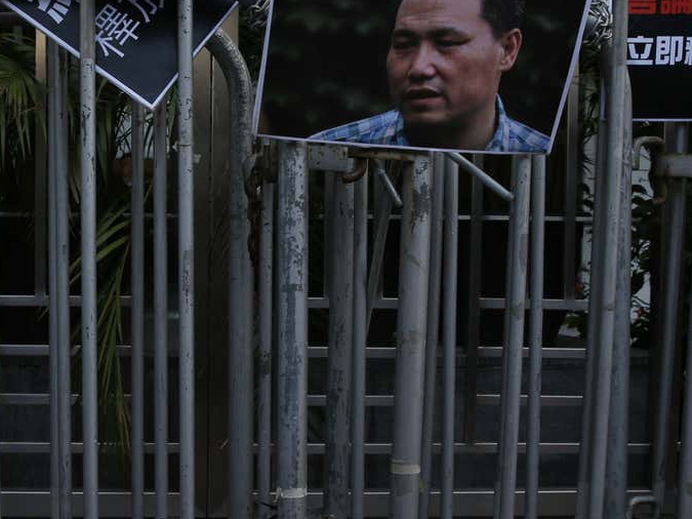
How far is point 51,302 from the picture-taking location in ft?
8.50

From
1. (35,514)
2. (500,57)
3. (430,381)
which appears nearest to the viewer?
(500,57)

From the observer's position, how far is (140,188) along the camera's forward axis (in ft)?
9.77

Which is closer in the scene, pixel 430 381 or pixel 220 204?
pixel 430 381

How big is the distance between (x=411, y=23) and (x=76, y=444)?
2520 millimetres

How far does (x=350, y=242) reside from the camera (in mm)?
2795

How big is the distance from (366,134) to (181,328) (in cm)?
55

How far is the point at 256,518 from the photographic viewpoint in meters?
3.02

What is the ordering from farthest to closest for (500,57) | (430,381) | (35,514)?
(35,514), (430,381), (500,57)

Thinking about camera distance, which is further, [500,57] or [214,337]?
[214,337]

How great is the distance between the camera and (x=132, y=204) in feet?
9.68

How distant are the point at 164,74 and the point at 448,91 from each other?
0.62 meters

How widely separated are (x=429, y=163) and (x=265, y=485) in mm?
910

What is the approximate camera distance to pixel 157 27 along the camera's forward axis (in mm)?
2671

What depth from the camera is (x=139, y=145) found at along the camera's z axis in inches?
119

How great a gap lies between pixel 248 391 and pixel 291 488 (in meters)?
0.30

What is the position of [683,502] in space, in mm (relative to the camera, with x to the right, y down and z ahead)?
(762, 554, 2947)

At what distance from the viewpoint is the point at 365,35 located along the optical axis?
2496mm

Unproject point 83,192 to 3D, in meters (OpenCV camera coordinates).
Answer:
(-0.55, -0.14, 2.57)

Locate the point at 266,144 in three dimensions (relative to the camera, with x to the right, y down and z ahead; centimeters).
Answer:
(-18, -26, 283)

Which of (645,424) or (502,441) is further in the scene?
(645,424)

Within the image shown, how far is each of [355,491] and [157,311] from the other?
66 cm

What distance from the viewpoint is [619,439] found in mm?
3028
